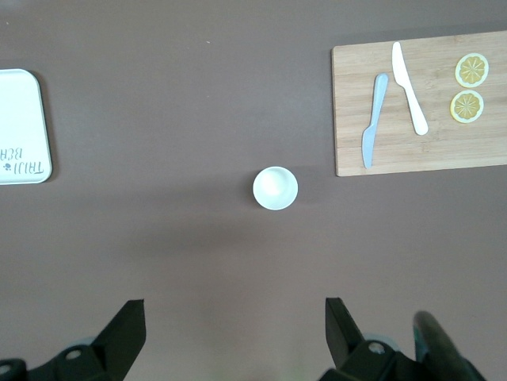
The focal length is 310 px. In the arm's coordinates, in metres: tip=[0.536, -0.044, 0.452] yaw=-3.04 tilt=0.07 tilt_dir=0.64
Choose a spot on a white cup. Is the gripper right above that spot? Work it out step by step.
White cup: at (275, 186)
Where the gripper would land: (259, 192)
Offset right in the image ≈ 0.028 m
Offset up in the image ≈ 0.008 m
Image right, in the arm's axes = (cos(yaw), sin(yaw)) = (cos(-3.04), sin(-3.04)) = (-0.995, -0.101)
Image up, in the arm's axes = (-sin(yaw), cos(yaw)) = (0.101, -0.995)
Move = offset right × image right + offset up × image up = 0.028 × (-0.995, -0.101) + 0.008 × (0.101, -0.995) = (-0.027, -0.011) m
Target = tip + move = (0.536, -0.044) + (-0.027, -0.011) = (0.509, -0.055) m
Distance to move = √((-0.027)² + (-0.011)²) = 0.029 m
Lined up (within 0.02 m)? 0.029 ≥ 0.02, so no
